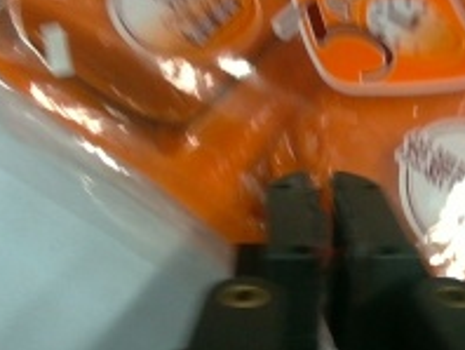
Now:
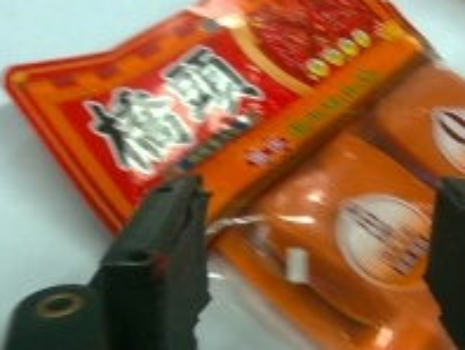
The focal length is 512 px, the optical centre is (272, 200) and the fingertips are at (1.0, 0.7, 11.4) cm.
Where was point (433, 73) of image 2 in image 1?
out of view
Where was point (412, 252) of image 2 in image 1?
[213, 17]
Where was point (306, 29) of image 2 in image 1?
out of view
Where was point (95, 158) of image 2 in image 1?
out of view
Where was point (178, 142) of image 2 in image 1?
out of view
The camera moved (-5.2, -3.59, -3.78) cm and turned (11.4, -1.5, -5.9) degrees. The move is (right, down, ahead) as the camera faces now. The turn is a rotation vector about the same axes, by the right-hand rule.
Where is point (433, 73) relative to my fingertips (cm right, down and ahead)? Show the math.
Match in image 1: out of view, so can't triangulate
Depth by eye ≈ 22.5 cm
Right of the camera = (x - centre x) · depth / focal length = (433 - 272) · 22.5 / 512 = 7.1 cm
Down from the camera = (y - centre y) · depth / focal length = (73 - 200) · 22.5 / 512 = -5.6 cm
Offset = (right, down, depth) - fingertips = (7.1, -5.6, 22.5) - (1.0, 0.7, 11.4) = (6.1, -6.3, 11.1) cm
If I closed now, would that point be between the fingertips? no
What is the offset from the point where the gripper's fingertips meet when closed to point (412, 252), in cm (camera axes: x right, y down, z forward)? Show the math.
Match in image 1: (213, 17)
Lens distortion: small
Corrected for the turn = (213, 17) rotated by (-11.4, 1.5, 5.9) degrees = (242, 122)
Shift in x = 242 - 412 = -170 px
Pixels from centre = 242 - 272 = -30 px
Depth = (focal length · move right - pixels from centre · move ahead) / shift = (512 · (-5.2) - (-30) · (-3.78)) / (-170) = (-2662.4 - 113.4) / (-170) = -2775.8 / (-170) = 16.3 cm
Right of the camera = (x - centre x) · depth / focal length = (412 - 272) · 16.3 / 512 = 4.5 cm
Down from the camera = (y - centre y) · depth / focal length = (252 - 200) · 16.3 / 512 = 1.7 cm
Offset = (right, down, depth) - fingertips = (4.5, 1.7, 16.3) - (1.0, 0.7, 11.4) = (3.5, 1.0, 4.9) cm
If I closed now, would that point be between the fingertips? no
